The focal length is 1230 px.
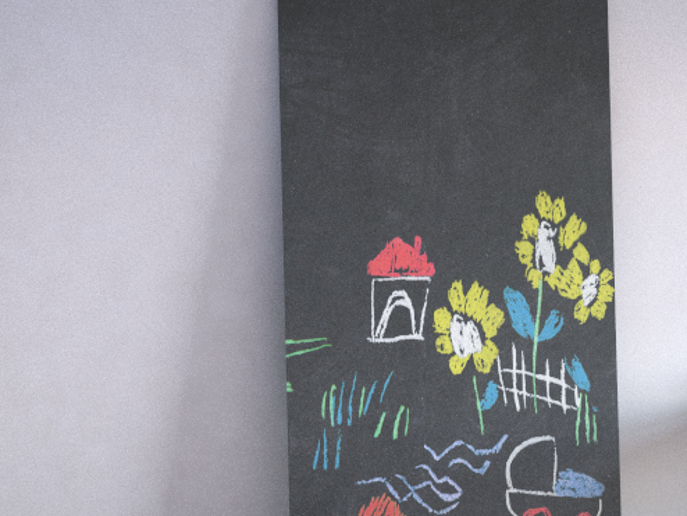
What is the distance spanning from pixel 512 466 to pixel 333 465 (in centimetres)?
52

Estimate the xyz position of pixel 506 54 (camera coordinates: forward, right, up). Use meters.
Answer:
(3.71, 0.46, 0.58)

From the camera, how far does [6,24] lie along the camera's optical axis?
3576mm

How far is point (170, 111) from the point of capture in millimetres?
3637

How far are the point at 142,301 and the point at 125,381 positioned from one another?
0.81 ft

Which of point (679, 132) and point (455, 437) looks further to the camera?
point (679, 132)

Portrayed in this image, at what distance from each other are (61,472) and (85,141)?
3.24 feet

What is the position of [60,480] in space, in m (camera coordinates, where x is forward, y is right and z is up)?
(3.59, -0.84, -0.66)

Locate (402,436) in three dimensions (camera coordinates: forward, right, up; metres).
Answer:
(3.56, 0.17, -0.51)

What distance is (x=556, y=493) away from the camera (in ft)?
11.8

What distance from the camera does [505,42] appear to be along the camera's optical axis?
371 cm

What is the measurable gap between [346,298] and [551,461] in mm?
753

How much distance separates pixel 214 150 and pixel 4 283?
0.73m

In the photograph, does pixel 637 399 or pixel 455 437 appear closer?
pixel 455 437

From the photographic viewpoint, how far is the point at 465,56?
3693 mm

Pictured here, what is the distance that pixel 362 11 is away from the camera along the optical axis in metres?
3.67

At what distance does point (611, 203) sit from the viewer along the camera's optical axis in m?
3.71

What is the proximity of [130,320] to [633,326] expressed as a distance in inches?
59.4

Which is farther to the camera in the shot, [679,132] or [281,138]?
[679,132]

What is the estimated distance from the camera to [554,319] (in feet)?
12.0

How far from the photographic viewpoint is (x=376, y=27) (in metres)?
3.67
